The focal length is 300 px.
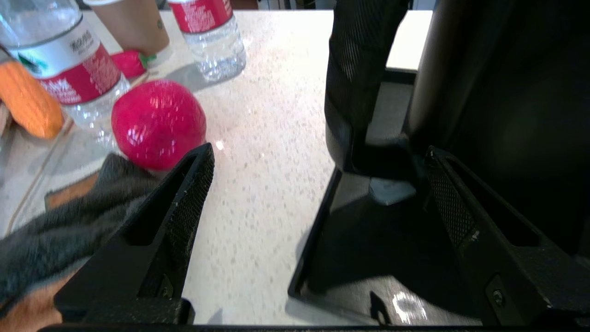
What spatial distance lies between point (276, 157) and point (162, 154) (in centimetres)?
9.9

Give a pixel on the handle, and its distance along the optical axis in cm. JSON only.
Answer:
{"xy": [361, 87], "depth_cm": 13.2}

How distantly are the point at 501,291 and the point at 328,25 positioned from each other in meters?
0.421

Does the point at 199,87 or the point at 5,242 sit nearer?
the point at 5,242

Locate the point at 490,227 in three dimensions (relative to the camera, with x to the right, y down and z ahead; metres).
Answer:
(0.055, 0.016, 0.084)

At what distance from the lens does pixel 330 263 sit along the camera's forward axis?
211mm

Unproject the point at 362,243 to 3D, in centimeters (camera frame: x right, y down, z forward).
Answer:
(4.8, 5.3, 21.8)

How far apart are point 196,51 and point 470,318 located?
1.176 feet

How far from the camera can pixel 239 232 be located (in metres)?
0.239

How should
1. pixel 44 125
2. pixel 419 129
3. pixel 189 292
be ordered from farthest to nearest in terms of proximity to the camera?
pixel 44 125 > pixel 189 292 > pixel 419 129

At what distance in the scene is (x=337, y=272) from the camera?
0.207 metres

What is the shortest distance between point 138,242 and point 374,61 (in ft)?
0.354

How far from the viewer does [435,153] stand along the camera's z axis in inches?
4.70

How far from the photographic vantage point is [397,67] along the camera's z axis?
0.341 m

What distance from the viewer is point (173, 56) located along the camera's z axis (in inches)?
16.61

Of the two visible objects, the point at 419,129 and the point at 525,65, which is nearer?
the point at 525,65

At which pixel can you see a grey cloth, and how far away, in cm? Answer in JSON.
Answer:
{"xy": [68, 230], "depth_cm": 20.7}

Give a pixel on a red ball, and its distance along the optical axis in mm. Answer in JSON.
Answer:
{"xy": [156, 121], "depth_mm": 240}

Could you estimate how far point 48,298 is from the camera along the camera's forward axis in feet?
0.618

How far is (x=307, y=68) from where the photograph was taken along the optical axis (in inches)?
14.39
